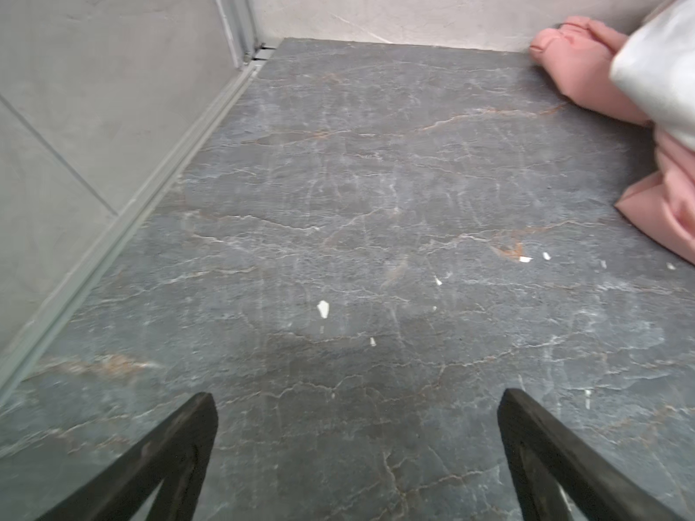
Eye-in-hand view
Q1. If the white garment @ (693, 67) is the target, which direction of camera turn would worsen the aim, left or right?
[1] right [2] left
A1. [2]

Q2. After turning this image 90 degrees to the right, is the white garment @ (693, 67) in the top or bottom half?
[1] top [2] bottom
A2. [2]

